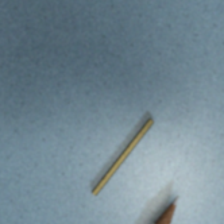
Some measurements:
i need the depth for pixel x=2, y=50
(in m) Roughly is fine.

0.24

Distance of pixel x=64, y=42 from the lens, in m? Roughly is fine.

0.24

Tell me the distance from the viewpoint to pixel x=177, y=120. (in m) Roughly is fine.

0.24

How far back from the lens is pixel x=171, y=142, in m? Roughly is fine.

0.24

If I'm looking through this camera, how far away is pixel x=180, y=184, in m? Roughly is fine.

0.24

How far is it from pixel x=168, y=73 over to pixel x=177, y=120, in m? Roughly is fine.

0.03

